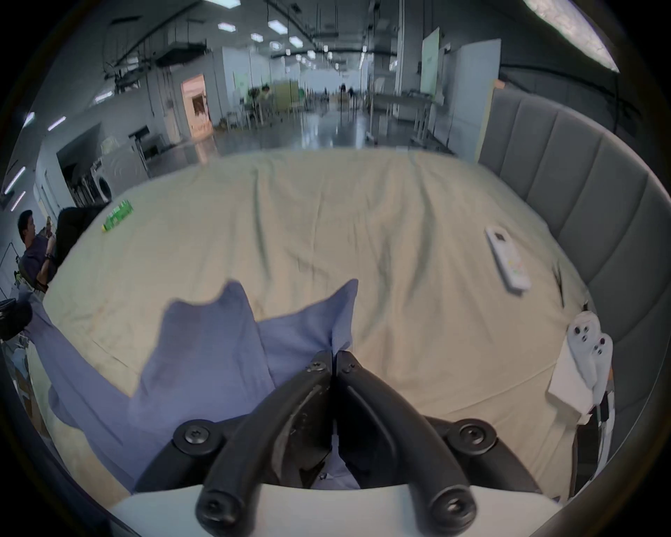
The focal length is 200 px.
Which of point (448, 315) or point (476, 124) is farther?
point (476, 124)

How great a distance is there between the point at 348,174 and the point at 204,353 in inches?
19.42

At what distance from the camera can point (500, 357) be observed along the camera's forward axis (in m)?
0.178

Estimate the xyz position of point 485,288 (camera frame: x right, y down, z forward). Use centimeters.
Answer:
(22.6, 3.1, 24.5)

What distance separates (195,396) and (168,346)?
7.5 centimetres

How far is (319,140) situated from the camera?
266.1 centimetres

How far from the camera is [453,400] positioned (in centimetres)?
15.7

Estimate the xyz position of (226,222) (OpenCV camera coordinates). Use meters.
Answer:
(-0.221, -0.093, 0.357)

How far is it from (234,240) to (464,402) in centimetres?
40.9

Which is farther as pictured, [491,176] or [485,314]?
[491,176]

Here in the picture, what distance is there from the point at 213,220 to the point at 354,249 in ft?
1.021

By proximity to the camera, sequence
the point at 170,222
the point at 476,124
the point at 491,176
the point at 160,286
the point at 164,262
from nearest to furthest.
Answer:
the point at 160,286 < the point at 164,262 < the point at 170,222 < the point at 491,176 < the point at 476,124

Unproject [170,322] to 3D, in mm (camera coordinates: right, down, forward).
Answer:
(-221, 72, 198)

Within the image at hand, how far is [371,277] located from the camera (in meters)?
0.264

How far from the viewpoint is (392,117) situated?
4.138m

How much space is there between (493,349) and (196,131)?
8277 mm

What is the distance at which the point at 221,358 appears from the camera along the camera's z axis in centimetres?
18.0

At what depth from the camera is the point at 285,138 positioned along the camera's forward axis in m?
2.902

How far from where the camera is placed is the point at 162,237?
1.130 feet

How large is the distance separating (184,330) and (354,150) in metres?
0.723

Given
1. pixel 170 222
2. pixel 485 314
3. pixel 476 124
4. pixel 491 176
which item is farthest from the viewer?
pixel 476 124

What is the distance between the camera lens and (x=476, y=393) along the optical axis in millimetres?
156

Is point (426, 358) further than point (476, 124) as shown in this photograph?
No
